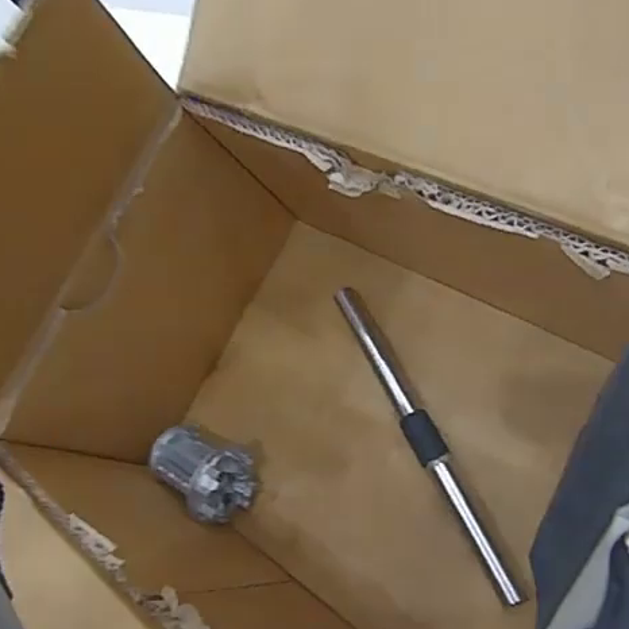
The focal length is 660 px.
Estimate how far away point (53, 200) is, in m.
0.347
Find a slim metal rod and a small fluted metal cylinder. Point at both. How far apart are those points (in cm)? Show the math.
Slim metal rod: at (425, 444), depth ≈ 39.1 cm
Small fluted metal cylinder: at (205, 483), depth ≈ 40.0 cm
Offset in the image plane ≈ 13.5 cm
Depth offset = 40.0 - 39.1 = 0.9 cm
Straight-line distance = √(offset in the image plane² + depth offset²) = √(13.5² + 0.9²) = 13.5 cm
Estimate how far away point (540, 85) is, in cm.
26.3
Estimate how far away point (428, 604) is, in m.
0.382
